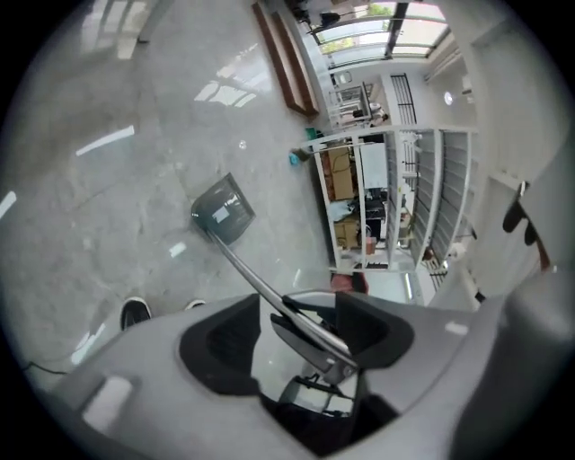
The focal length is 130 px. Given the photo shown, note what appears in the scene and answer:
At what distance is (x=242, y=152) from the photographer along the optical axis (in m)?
0.655

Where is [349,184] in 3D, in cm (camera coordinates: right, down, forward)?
(59.4, -47.2, 133.2)

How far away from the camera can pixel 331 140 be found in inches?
46.89

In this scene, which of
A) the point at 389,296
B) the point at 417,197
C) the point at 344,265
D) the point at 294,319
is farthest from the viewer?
the point at 389,296

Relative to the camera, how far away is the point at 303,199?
1.351m

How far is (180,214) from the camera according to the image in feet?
1.329

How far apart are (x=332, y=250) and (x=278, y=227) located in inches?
69.23

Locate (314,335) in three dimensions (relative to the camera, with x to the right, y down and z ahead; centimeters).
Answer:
(1.9, 9.8, 10.5)

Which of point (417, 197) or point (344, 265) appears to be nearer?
point (417, 197)

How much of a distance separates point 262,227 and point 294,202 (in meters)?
0.470

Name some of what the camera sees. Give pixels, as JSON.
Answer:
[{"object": "handle", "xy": [261, 283]}, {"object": "pan", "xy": [222, 210]}, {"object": "shoe", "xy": [136, 313]}, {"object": "wooden bench", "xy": [285, 58]}]

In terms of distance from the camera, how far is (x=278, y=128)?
95.4 cm

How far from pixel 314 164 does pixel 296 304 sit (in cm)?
183.7

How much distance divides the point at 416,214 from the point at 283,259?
2.081 m

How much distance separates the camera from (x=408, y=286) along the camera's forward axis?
4.255m

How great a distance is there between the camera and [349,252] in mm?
2470

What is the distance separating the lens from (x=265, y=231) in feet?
2.750

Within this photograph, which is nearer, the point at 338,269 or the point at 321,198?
the point at 321,198
